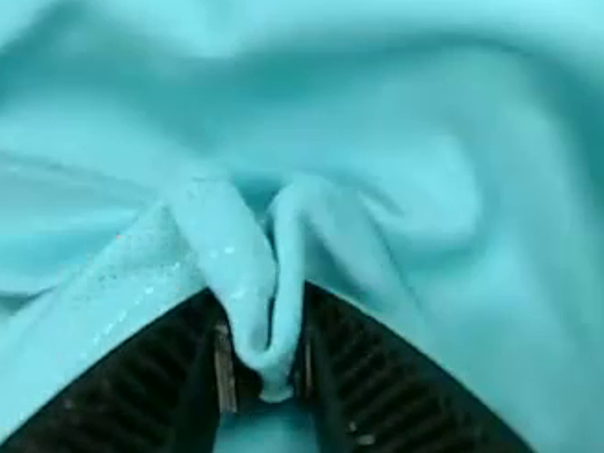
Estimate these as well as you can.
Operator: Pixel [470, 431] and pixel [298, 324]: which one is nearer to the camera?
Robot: Pixel [470, 431]
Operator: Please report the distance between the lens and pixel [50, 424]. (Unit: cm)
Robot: Roughly 9.7 cm
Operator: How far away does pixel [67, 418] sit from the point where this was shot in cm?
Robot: Roughly 9.9 cm
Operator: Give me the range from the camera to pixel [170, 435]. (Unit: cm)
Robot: Roughly 9.8 cm
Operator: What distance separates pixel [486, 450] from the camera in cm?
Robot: Roughly 9.3 cm
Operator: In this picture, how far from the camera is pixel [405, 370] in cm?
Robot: Roughly 10.7 cm
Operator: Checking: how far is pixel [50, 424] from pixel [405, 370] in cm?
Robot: Roughly 4.3 cm
